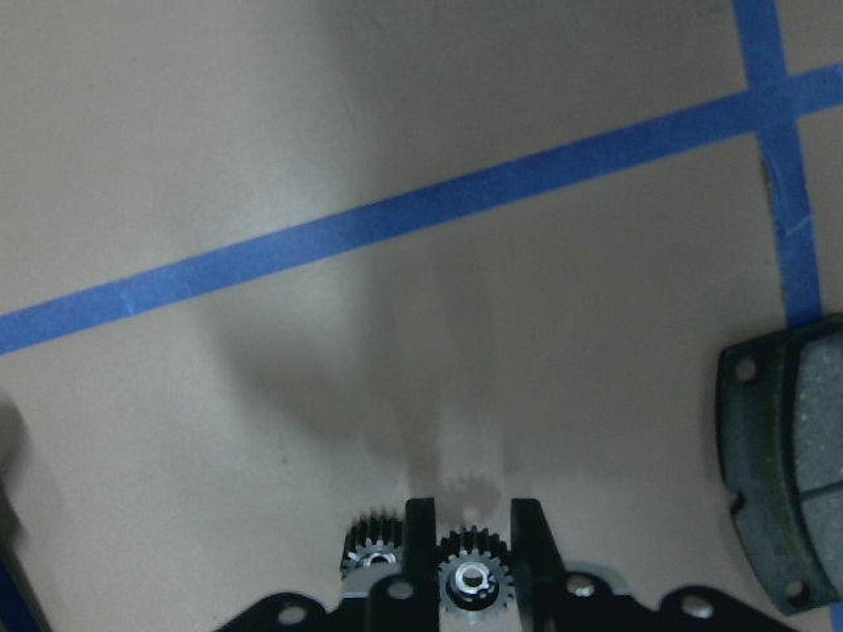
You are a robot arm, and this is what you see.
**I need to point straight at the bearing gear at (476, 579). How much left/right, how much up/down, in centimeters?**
right: 0.0 cm, down: 0.7 cm

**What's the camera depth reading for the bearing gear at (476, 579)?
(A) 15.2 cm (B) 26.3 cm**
A

